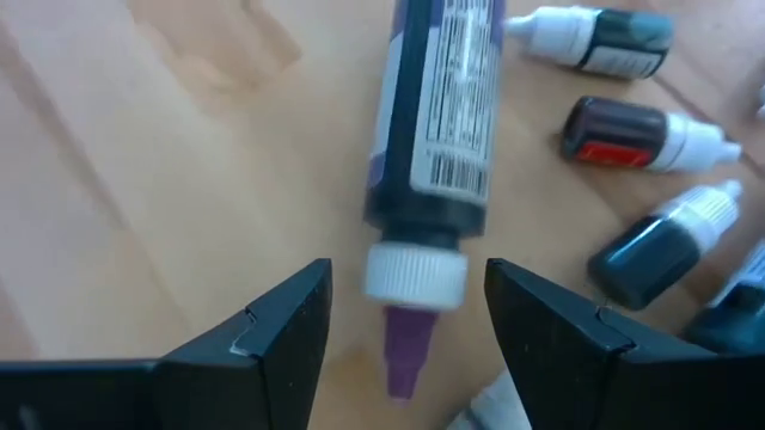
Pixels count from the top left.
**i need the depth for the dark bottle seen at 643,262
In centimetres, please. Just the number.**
10.5

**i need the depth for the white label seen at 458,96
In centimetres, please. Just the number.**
10.1

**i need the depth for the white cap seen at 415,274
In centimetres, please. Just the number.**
9.7

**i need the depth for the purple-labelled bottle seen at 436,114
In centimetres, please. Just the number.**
9.9

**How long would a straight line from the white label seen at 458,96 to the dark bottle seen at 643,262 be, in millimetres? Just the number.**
67

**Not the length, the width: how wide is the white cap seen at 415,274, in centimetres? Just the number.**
1.5

